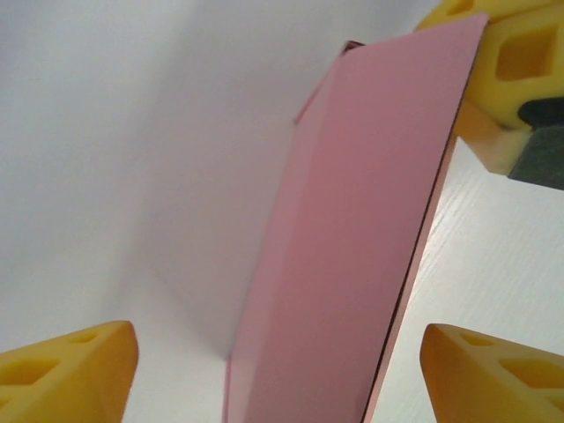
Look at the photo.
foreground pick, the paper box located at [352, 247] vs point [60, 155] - The paper box located at [352, 247].
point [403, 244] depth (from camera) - 8 centimetres.
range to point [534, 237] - 22 centimetres.
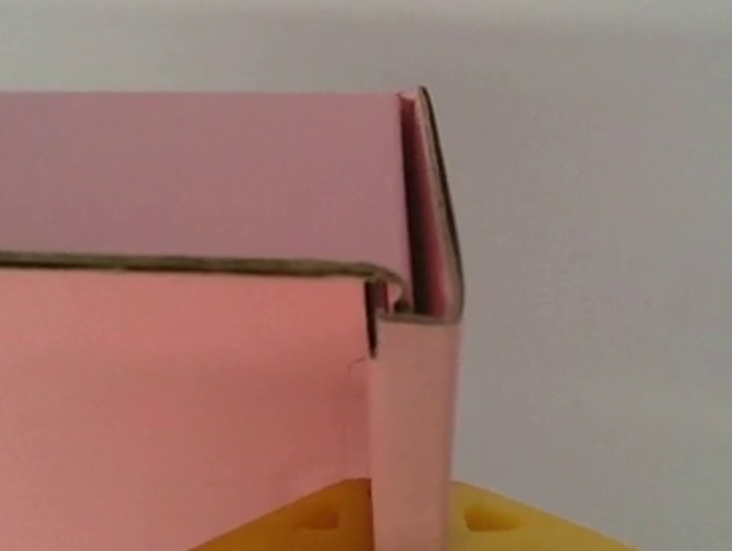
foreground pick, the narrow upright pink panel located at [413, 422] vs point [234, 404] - The narrow upright pink panel located at [413, 422].
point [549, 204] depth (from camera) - 31 centimetres.
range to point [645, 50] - 33 centimetres.
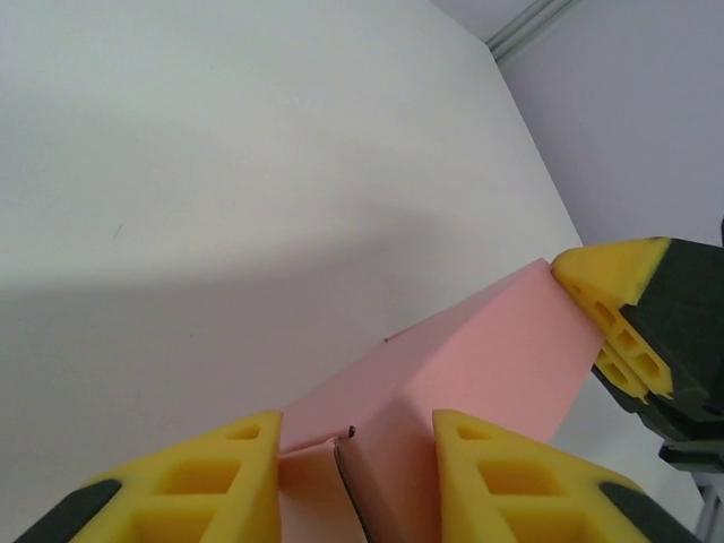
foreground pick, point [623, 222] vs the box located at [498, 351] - The box located at [498, 351].
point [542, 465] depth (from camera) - 7 centimetres.
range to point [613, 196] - 65 centimetres.
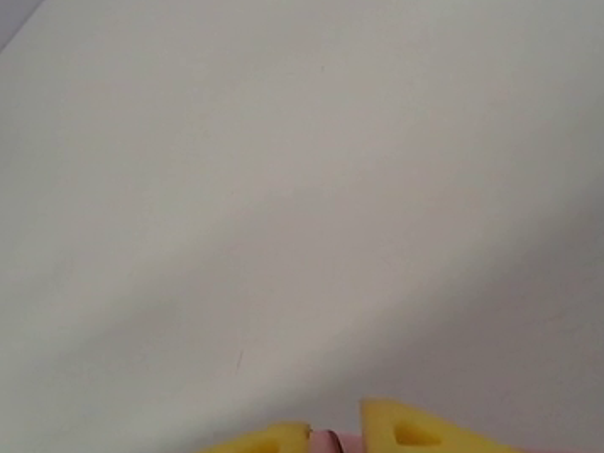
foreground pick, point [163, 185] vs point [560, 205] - Point [560, 205].
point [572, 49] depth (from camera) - 19 centimetres.
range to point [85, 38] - 49 centimetres.
